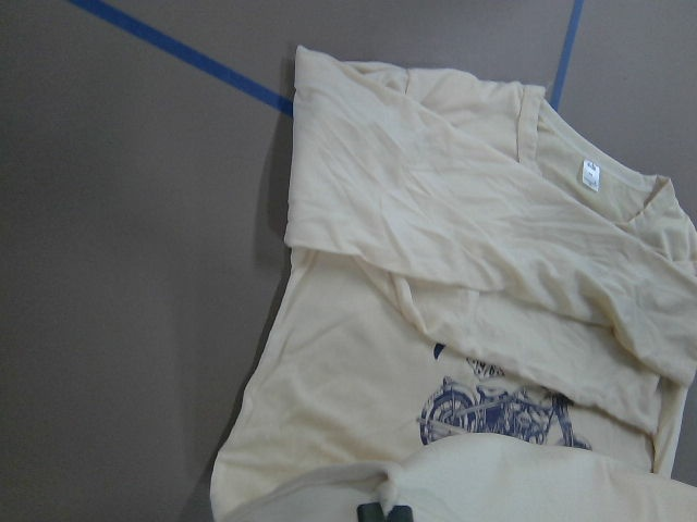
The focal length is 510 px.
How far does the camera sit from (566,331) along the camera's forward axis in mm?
430

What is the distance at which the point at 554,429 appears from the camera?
1.355ft

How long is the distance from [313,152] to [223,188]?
0.064m

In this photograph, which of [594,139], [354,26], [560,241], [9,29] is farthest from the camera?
[594,139]

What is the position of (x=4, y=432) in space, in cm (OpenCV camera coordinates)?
(-18.3, 9.0, 26.8)

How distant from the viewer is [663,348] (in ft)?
1.537

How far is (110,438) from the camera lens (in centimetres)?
28.8

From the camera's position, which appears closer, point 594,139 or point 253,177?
point 253,177

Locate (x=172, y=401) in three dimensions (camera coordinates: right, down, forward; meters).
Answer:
(-0.105, 0.082, 0.302)

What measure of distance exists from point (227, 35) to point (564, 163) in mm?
296

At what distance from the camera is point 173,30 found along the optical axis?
1.044 ft

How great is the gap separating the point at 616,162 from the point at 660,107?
0.093 meters

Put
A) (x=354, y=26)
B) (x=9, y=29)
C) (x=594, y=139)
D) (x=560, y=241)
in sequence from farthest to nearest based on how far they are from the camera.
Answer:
(x=594, y=139) > (x=560, y=241) > (x=354, y=26) > (x=9, y=29)

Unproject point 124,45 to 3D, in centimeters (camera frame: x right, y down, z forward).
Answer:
(-13.6, -13.3, 30.6)

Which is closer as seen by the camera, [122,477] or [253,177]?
[122,477]

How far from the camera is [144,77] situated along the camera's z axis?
30.9 cm

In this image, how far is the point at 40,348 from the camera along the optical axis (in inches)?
10.92

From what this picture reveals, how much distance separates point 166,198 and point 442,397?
0.233m

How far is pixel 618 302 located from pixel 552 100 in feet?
0.616

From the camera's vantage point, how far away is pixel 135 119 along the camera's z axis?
0.306 m

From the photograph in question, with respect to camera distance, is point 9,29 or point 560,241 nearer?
point 9,29

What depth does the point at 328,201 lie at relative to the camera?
34.5cm

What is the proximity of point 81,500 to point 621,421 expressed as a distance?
42.6cm
